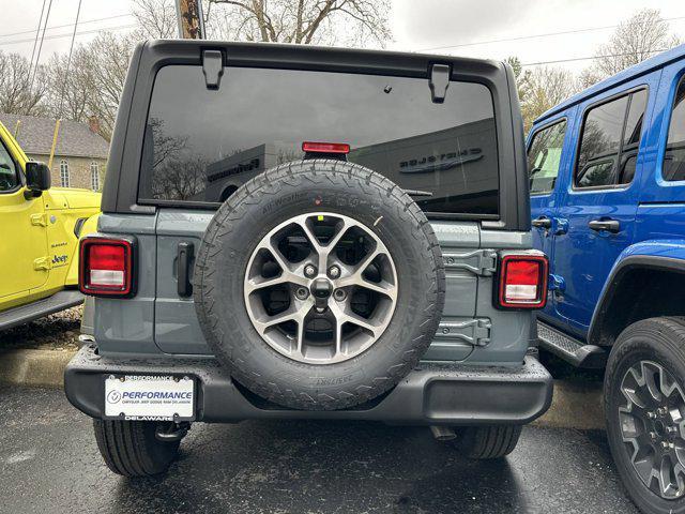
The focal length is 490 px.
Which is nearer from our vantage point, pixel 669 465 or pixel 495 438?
pixel 669 465

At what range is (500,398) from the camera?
6.64 feet

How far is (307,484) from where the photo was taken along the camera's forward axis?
2.47 m

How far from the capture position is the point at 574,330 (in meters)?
3.32

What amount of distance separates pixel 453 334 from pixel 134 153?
1.55 meters

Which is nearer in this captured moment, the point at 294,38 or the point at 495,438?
the point at 495,438

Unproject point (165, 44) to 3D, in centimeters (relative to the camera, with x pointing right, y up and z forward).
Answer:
(-74, 88, 203)

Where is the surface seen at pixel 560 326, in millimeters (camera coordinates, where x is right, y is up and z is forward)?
(1575, -499, 3527)

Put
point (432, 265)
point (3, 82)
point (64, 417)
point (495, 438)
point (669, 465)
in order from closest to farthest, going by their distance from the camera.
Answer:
1. point (432, 265)
2. point (669, 465)
3. point (495, 438)
4. point (64, 417)
5. point (3, 82)

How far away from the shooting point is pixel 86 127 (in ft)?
155

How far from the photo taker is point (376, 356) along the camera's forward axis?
1.82 metres

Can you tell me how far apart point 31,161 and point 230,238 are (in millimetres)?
3125

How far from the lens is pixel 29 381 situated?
375 cm

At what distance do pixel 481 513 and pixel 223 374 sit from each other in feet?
4.55

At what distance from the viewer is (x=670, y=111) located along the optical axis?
250 cm

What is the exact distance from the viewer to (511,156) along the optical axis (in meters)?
2.12

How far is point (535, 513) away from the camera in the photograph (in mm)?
2309

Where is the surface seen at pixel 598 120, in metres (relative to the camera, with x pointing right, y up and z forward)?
(1.73, 0.92, 3.29)

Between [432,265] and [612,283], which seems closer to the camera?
[432,265]

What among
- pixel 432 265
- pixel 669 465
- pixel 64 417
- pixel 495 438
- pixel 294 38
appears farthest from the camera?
pixel 294 38

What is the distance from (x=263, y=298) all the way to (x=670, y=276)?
2.05 meters

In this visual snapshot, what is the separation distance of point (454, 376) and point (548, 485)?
1092 mm

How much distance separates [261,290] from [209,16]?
21129 millimetres
